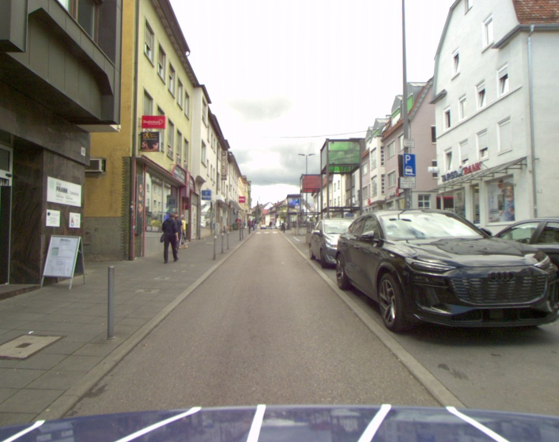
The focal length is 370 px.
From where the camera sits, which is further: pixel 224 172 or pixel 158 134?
pixel 224 172

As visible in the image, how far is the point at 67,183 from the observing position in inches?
334

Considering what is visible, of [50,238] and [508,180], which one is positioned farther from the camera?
[508,180]

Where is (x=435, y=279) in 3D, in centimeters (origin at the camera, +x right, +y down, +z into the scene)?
(177, 67, 430)

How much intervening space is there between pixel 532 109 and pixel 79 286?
20310 mm

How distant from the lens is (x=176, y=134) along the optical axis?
18.4 metres

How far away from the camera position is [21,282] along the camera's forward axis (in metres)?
7.32

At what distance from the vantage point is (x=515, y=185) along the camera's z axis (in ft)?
63.1

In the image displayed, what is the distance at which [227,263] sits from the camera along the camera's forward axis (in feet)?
45.4

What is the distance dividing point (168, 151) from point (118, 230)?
6133mm

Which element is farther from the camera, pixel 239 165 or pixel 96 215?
pixel 239 165

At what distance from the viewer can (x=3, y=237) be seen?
7.27 metres

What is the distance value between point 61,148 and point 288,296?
6.07 m

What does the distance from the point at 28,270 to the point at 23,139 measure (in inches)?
103

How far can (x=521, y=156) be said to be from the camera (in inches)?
727

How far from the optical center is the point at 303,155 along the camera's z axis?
38998mm

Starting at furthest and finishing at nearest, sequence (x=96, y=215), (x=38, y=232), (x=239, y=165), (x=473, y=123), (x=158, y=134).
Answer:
(x=239, y=165) → (x=473, y=123) → (x=158, y=134) → (x=96, y=215) → (x=38, y=232)

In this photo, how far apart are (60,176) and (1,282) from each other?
255cm

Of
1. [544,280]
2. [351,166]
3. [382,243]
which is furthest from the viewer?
[351,166]

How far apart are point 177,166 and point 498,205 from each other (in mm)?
17096

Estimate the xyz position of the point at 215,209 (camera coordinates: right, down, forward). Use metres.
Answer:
(-5.90, -1.01, 33.14)

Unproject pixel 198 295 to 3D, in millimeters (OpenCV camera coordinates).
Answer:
(-1826, 1668, 8173)

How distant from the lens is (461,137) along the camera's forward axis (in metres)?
24.3
